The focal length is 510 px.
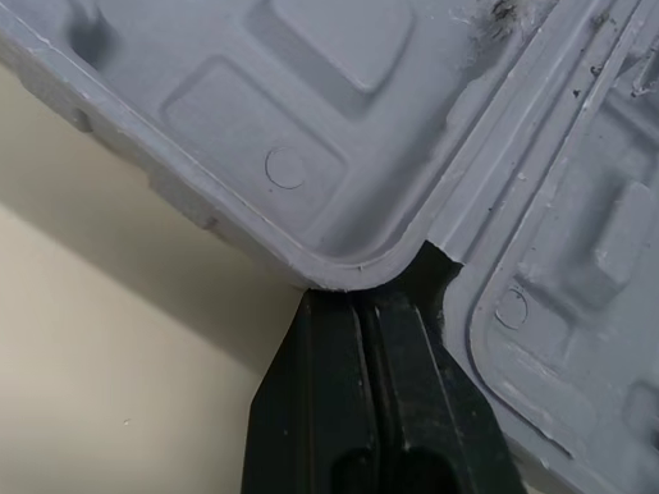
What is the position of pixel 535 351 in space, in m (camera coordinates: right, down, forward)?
(0.041, 0.021, 0.104)

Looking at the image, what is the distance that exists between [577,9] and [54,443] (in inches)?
5.32

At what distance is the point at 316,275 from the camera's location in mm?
72

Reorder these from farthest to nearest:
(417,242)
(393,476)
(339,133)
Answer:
1. (339,133)
2. (417,242)
3. (393,476)

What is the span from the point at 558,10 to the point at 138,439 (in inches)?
4.75

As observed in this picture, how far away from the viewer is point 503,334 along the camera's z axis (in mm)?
100

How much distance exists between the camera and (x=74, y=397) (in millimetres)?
91

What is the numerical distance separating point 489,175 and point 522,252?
1.5cm

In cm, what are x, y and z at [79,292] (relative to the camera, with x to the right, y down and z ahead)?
(-4.8, 0.9, 9.5)

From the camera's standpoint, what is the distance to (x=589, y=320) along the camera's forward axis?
0.380ft

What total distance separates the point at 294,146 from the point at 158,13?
37mm

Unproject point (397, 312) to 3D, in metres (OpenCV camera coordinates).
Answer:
(0.009, 0.009, 0.072)

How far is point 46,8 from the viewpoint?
2.74 inches

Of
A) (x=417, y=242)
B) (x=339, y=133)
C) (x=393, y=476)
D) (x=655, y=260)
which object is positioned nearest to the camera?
(x=393, y=476)

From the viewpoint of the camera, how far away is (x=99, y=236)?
9.8cm

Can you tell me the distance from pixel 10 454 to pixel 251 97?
78mm

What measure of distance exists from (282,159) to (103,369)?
52 millimetres

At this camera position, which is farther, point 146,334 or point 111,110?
point 146,334

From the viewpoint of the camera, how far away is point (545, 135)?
10.0cm

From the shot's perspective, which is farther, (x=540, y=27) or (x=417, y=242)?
(x=540, y=27)

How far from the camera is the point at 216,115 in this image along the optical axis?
0.096 meters

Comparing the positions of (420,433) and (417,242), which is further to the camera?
(417,242)

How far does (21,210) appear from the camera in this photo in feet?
0.313
